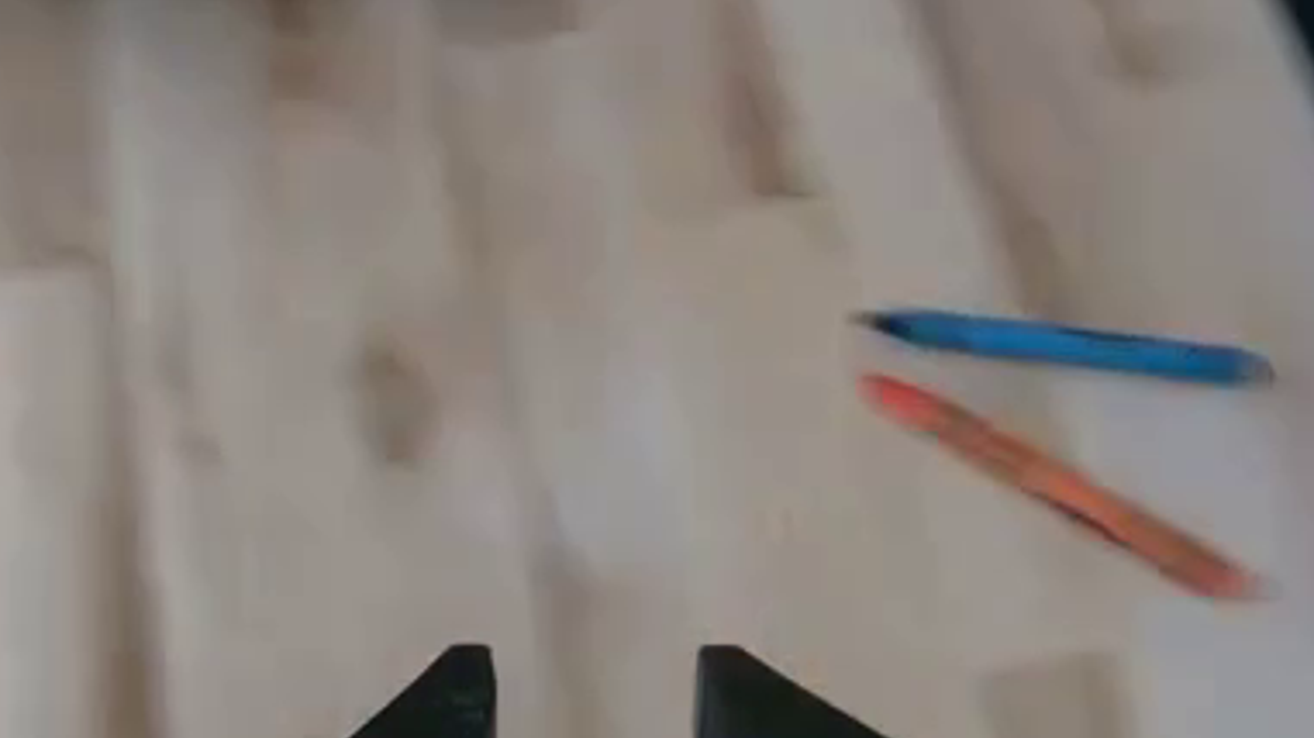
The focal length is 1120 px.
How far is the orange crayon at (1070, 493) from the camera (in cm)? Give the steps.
True size ≈ 9.9 cm
Edges: (869, 376), (1250, 598)
Size in pixels = √((1250 - 869)² + (598 - 376)²) = 441 px
Distance = focal length · true size / size in pixels = 1120 · 9.9 / 441 = 25.1 cm
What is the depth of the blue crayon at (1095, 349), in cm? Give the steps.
True size ≈ 9.9 cm
Edges: (859, 320), (1270, 371)
Size in pixels = √((1270 - 859)² + (371 - 320)²) = 414 px
Distance = focal length · true size / size in pixels = 1120 · 9.9 / 414 = 26.8 cm
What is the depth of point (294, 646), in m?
0.260
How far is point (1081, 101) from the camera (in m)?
0.292
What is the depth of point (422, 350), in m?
0.280
